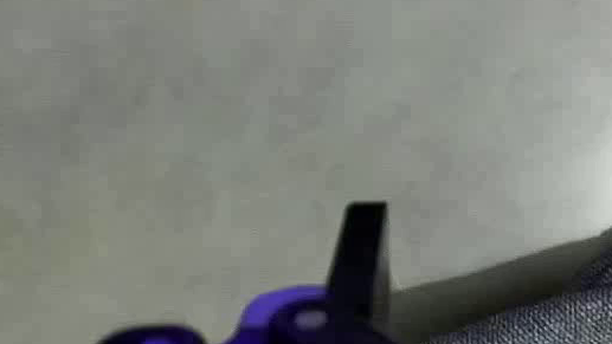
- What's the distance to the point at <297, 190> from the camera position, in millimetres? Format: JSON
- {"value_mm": 516}
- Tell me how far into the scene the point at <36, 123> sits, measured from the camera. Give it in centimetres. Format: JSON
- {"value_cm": 52.4}
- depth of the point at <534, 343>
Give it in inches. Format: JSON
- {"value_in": 19.7}
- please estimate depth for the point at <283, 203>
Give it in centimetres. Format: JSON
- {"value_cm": 52.0}
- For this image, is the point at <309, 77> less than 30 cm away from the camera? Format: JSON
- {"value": false}
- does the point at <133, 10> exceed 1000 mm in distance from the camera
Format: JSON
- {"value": false}
